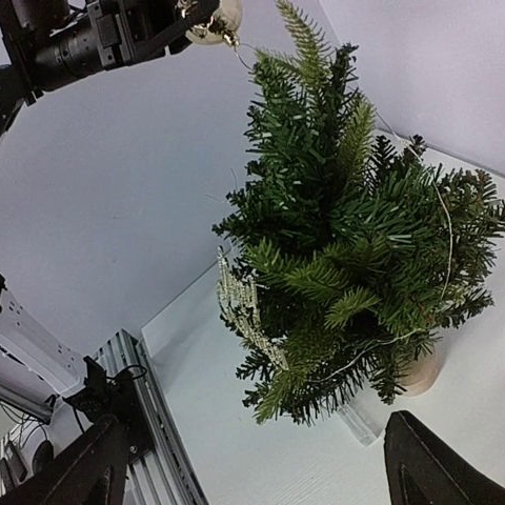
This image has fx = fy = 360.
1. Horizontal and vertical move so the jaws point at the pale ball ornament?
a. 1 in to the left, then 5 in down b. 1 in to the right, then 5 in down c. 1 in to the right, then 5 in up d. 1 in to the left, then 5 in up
d. 1 in to the left, then 5 in up
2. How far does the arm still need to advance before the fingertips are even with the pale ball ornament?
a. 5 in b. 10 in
b. 10 in
